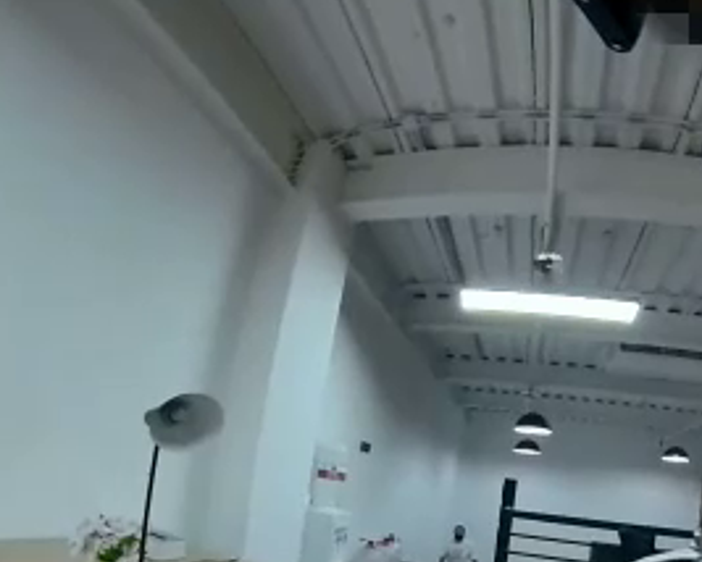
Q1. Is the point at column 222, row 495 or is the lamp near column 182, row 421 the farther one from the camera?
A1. point at column 222, row 495

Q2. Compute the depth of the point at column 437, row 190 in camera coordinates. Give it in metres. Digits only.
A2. 2.20

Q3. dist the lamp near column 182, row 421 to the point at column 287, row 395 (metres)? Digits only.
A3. 1.13

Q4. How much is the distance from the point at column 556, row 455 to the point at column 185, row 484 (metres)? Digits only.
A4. 4.16

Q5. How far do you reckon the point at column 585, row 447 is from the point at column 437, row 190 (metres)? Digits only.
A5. 3.68

